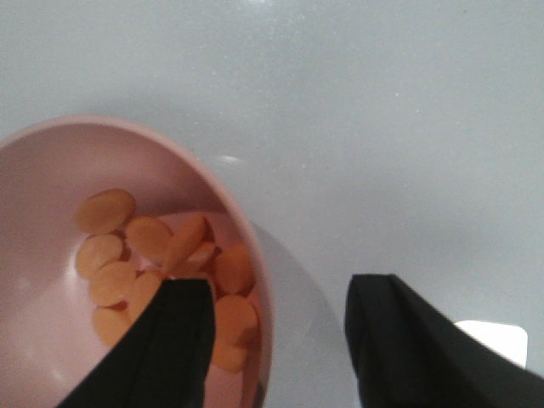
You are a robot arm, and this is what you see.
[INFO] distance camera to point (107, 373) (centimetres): 7.5
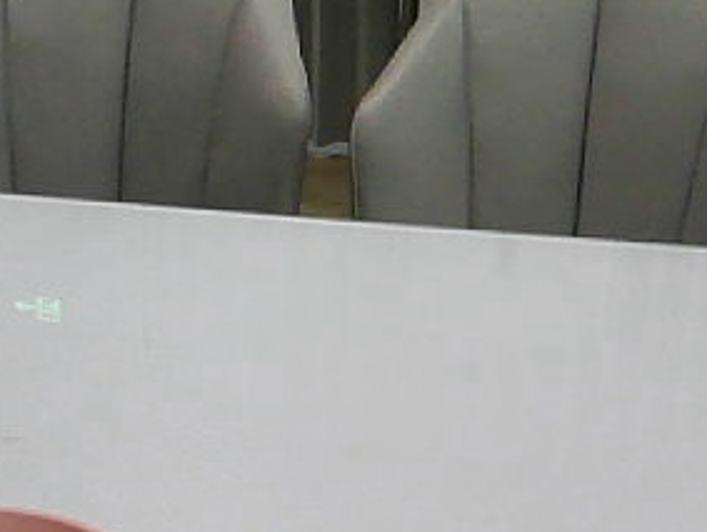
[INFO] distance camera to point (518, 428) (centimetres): 60.3
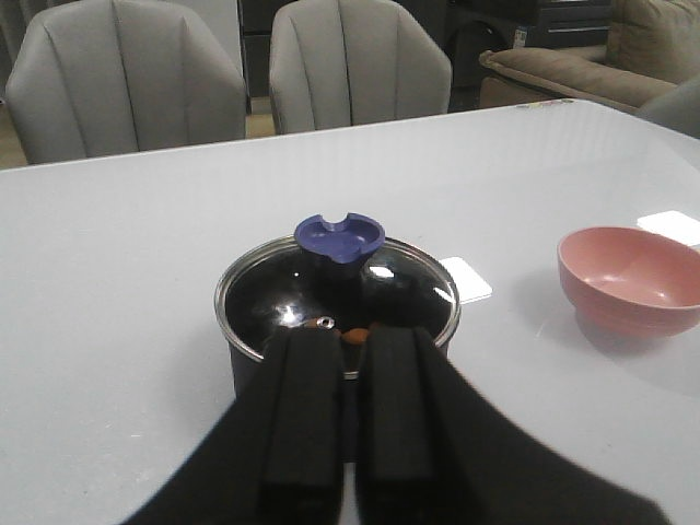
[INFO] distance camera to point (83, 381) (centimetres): 42.6
